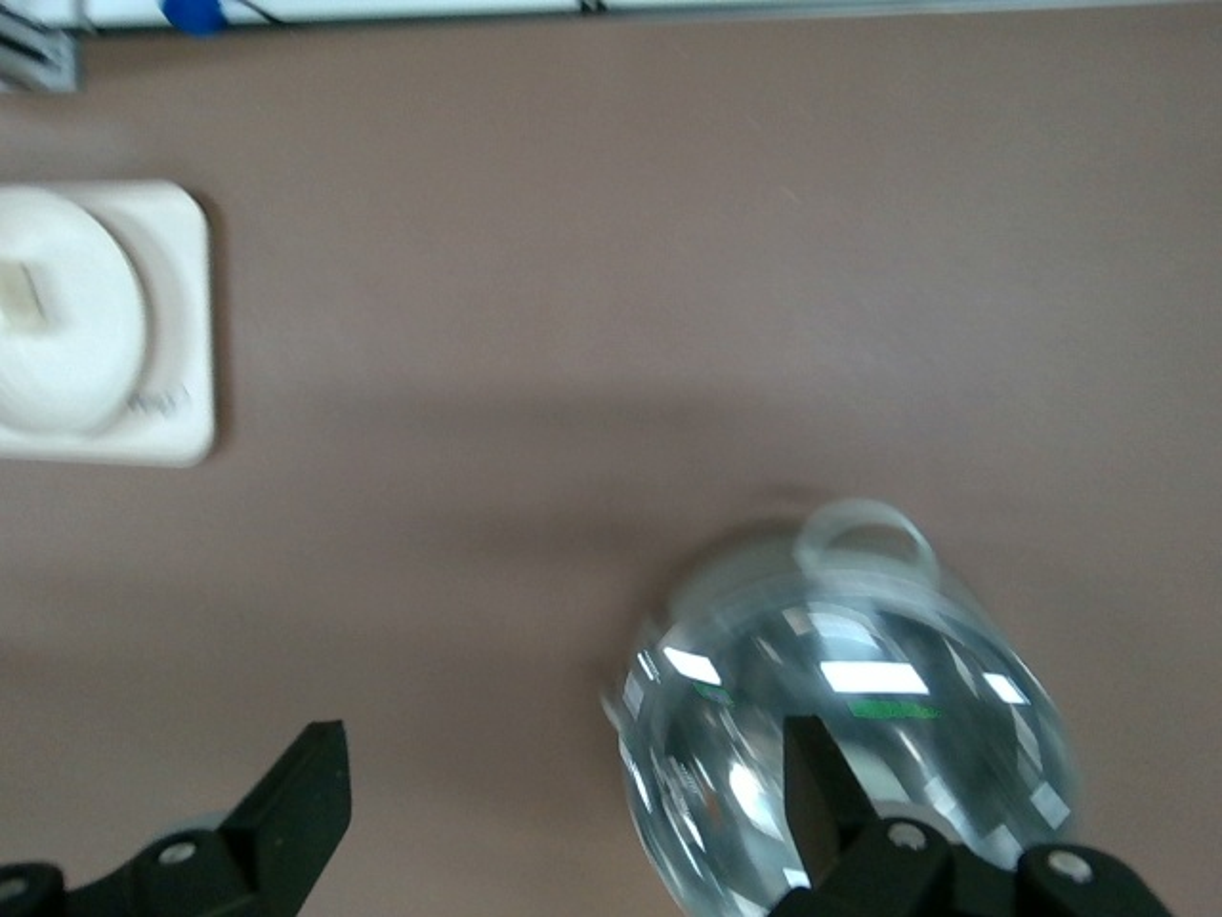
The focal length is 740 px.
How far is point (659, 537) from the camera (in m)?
0.550
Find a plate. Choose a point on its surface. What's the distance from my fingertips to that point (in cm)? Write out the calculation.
Where the fingertips would meet: pixel (567, 730), depth ≈ 16.4 cm
Plate: pixel (69, 373), depth ≈ 62.1 cm
Forward = object depth - fingertip depth = 62.1 - 16.4 = 45.7 cm
Right of the fingertips ≈ -45.3 cm
Down from the fingertips ≈ -13.5 cm
Total distance = √(forward² + right² + down²) = √(45.7² + (-45.3)² + (-13.5)²) = 65.7 cm
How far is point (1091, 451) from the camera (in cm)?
48.9
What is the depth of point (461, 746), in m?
0.601
